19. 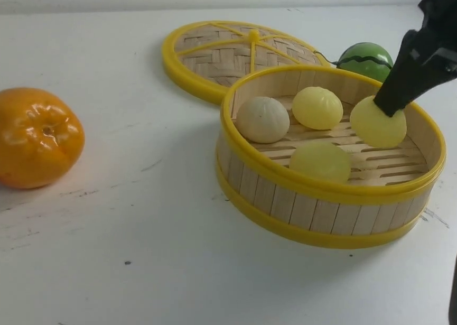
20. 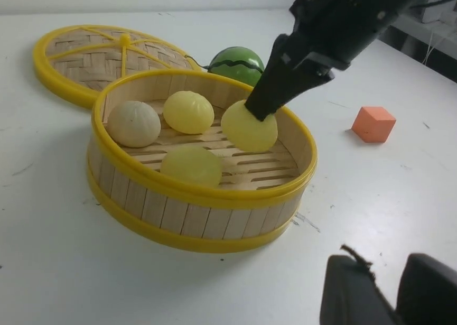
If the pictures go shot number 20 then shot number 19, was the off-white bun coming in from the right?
No.
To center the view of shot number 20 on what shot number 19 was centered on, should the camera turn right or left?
Left.
